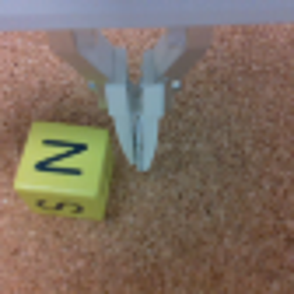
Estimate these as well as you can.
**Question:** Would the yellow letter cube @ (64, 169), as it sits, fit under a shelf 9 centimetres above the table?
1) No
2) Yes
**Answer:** 2

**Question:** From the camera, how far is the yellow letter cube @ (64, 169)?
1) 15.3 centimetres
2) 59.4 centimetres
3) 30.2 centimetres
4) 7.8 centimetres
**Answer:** 1

